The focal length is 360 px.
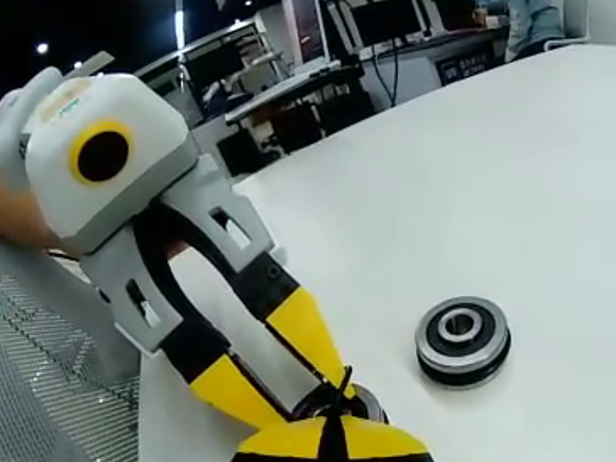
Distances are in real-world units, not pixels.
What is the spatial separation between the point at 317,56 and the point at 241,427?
74.8cm

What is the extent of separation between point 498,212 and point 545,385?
0.481ft

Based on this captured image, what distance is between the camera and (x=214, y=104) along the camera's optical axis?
3527mm

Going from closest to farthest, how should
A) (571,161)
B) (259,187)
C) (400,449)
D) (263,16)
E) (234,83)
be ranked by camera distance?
(400,449)
(571,161)
(259,187)
(234,83)
(263,16)

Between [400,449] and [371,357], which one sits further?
[371,357]

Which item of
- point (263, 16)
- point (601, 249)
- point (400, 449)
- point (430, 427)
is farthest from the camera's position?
point (263, 16)

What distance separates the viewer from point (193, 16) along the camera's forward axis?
12.562ft

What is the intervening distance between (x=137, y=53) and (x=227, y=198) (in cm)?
504.8

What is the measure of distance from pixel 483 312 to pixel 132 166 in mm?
164

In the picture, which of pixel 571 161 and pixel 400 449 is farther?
pixel 571 161

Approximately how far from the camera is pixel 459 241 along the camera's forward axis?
0.224 metres

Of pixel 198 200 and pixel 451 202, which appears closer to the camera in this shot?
pixel 198 200

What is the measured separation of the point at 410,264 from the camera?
8.86 inches

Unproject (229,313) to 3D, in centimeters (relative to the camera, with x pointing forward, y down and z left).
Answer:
(26.1, 6.2, 6.0)

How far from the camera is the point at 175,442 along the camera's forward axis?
16.8cm

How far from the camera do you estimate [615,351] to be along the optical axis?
0.348 ft

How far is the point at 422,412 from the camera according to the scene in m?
0.133

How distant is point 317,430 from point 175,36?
5.098 metres

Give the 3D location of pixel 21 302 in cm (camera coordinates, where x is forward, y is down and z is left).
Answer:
(21.4, 5.2, 23.1)

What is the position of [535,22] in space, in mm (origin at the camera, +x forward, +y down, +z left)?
(1417, -1166, -1218)

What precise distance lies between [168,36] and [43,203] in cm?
498.3

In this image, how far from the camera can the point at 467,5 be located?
93.79 inches

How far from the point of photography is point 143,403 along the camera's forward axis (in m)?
0.207
